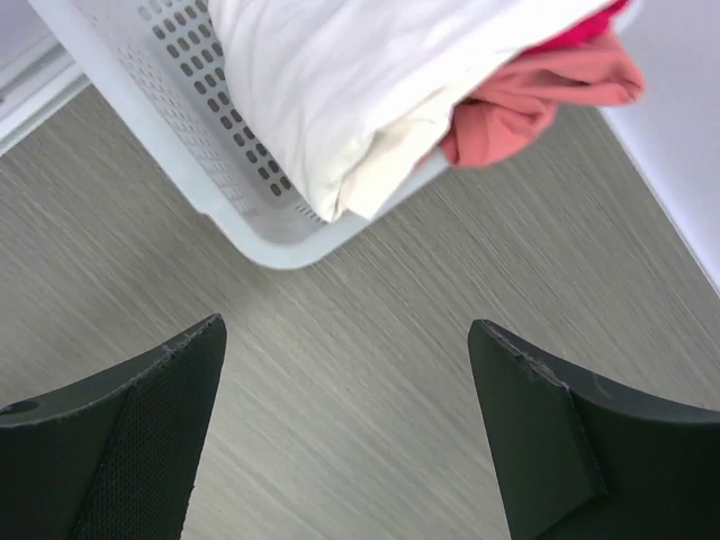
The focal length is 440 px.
(1) Could you tell me how far apart point column 205, row 259 and the basket @ column 181, row 135 really are? A rough figure will do.
Solution: It's about 115 millimetres.
(2) Give the depth of point column 332, row 47 relative to the camera. A rough figure will do.
Solution: About 250 millimetres from the camera.
(3) Range to the basket @ column 181, row 135? A rough figure will do.
Solution: About 266 millimetres from the camera.
(4) depth from camera for point column 627, row 65
A rough figure will do.
Solution: Around 264 millimetres.
